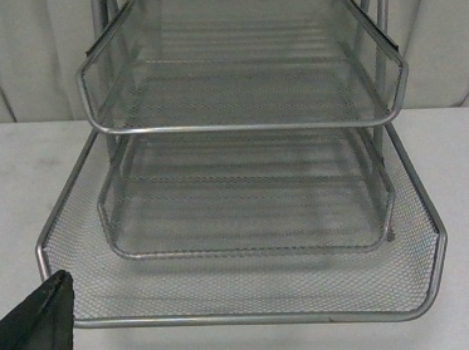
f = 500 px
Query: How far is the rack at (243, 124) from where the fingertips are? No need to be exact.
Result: 27 cm from the fingertips.
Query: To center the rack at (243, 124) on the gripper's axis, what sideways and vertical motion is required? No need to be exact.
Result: It's 1 cm to the right and 9 cm down.
